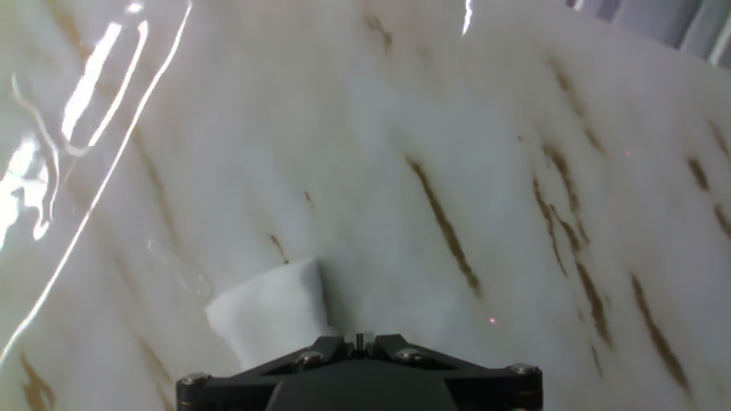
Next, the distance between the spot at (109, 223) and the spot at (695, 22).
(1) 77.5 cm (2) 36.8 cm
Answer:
2
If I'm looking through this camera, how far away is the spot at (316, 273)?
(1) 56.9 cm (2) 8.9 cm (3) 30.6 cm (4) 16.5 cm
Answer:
3
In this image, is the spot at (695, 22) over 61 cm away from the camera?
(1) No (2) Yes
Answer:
1
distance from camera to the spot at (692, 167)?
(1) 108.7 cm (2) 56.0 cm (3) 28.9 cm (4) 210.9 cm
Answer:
3
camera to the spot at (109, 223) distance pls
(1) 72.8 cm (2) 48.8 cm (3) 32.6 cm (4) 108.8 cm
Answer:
3
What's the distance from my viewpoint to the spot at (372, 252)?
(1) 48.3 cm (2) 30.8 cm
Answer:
2
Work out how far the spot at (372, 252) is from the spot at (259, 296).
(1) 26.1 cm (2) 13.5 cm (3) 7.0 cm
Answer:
3
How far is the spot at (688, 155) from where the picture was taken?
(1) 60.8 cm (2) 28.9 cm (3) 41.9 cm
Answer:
2
